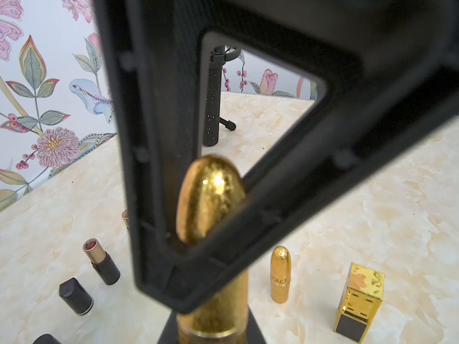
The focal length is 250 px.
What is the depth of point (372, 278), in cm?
19.0
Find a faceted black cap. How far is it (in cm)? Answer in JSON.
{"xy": [74, 294], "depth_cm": 26.4}
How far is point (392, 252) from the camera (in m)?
0.282
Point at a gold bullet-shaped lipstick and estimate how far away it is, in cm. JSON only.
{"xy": [281, 263], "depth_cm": 22.1}
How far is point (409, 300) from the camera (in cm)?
24.3
